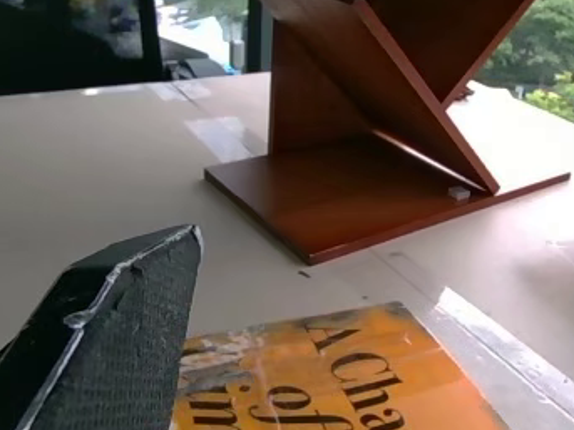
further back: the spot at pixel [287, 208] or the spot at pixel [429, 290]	the spot at pixel [287, 208]
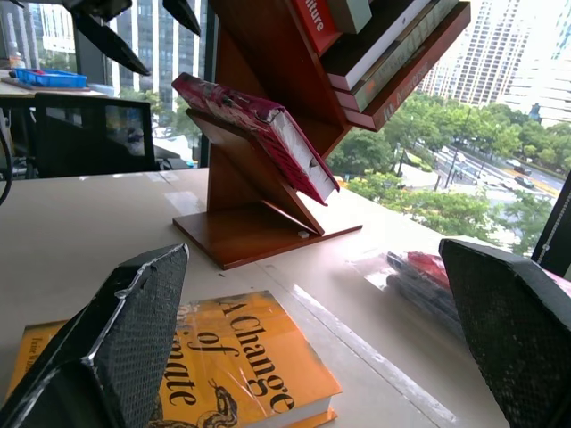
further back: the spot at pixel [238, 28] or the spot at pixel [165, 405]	the spot at pixel [238, 28]
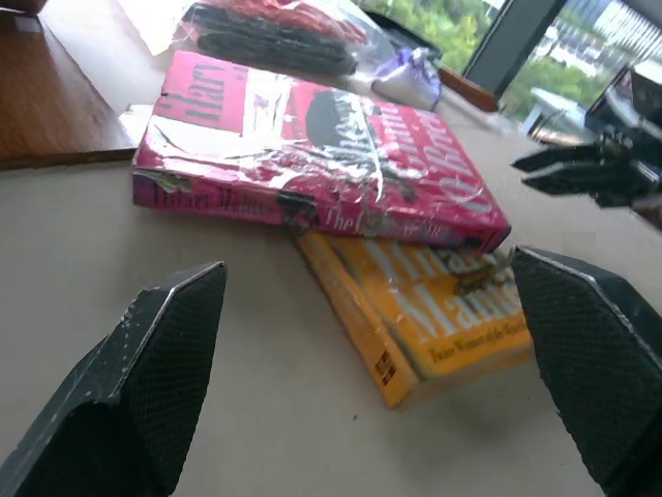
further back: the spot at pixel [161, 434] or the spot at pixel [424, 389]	the spot at pixel [424, 389]
